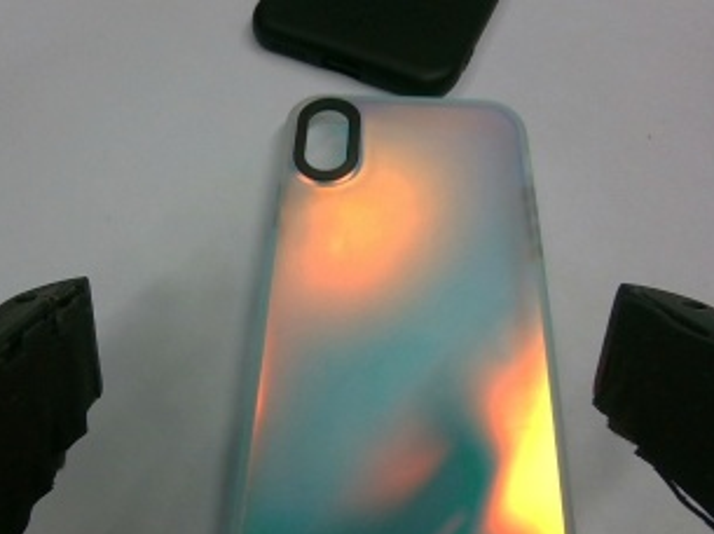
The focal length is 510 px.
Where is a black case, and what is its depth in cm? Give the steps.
Location: (396, 43)
Edges: (268, 48), (471, 48)
Size in pixels = 471 - 268 = 203 px
Actual size ≈ 7.1 cm
Depth = focal length · actual size / size in pixels = 510 · 7.1 / 203 = 17.8 cm
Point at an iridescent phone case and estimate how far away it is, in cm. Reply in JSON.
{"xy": [401, 471], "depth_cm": 11.6}
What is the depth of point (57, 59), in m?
0.185
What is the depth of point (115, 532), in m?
0.119
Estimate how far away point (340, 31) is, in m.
0.173
